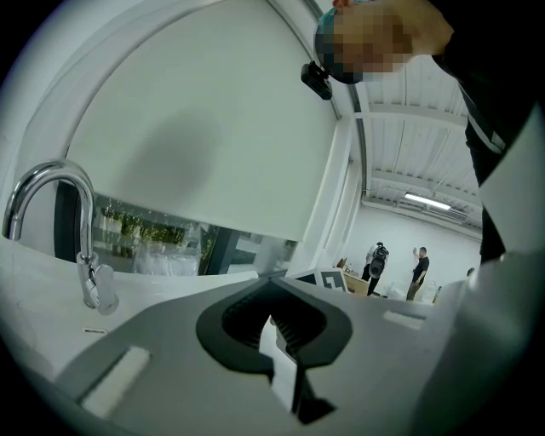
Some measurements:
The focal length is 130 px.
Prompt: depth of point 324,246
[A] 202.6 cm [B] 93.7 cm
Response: A

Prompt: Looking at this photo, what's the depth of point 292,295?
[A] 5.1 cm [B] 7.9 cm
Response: B

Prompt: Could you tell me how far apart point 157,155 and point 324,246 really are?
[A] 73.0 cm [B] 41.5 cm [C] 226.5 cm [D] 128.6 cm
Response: C

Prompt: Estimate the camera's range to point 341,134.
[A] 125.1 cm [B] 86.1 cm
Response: A

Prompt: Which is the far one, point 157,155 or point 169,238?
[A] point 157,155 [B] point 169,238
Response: B

